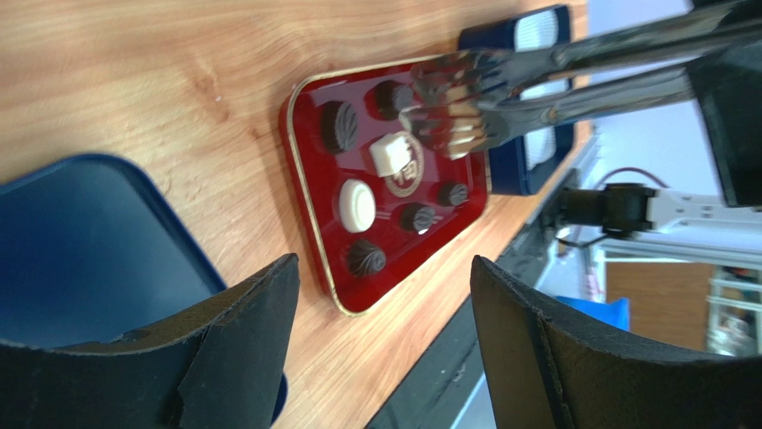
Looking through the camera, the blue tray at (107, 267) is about 17.5 centimetres away.
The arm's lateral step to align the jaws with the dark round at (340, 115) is 3.1 centimetres left.
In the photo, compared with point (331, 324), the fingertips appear higher.
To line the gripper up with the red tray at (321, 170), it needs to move 4.5 centimetres left.
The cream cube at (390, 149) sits 16.3 centimetres from the gripper's fingertips.
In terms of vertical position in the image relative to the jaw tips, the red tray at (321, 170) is further up.
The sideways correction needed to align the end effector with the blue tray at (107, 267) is 12.7 centimetres left.
